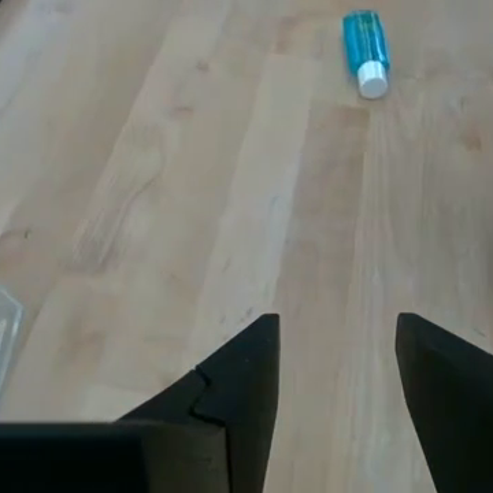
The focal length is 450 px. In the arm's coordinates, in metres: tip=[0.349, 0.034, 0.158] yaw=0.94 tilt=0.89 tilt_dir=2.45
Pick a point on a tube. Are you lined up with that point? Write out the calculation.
Tube: pixel (364, 49)
Where the gripper would land, going straight down: (294, 432)
Gap right in the picture ≈ 0.058 m
Gap up in the picture ≈ 0.295 m
Picture right, in the arm's axes = (cos(yaw), sin(yaw)) = (cos(0.94), sin(0.94)) = (0.590, 0.808)
Picture up, in the arm's axes = (-sin(yaw), cos(yaw)) = (-0.808, 0.590)
Move = gap right × picture right + gap up × picture up = 0.058 × (0.590, 0.808) + 0.295 × (-0.808, 0.590) = (-0.204, 0.221) m
New position = tip + move = (0.349, 0.034) + (-0.204, 0.221) = (0.145, 0.255) m
Distance to move = √((-0.204)² + 0.221²) = 0.301 m
Lined up (within 0.02 m)? 0.301 ≥ 0.02, so no
